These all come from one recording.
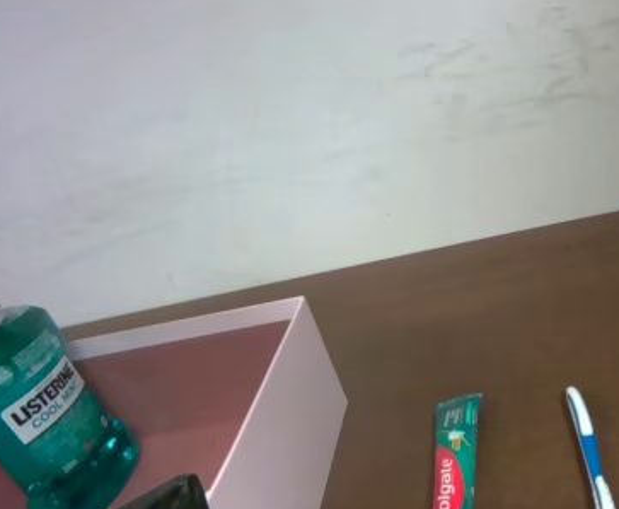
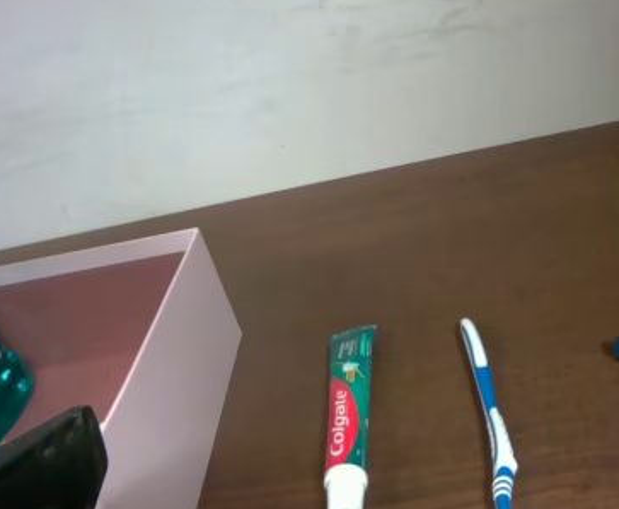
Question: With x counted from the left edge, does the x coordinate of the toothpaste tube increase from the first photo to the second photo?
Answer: no

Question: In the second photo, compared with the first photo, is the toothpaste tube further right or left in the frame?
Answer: left

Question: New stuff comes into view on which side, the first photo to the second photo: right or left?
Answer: right

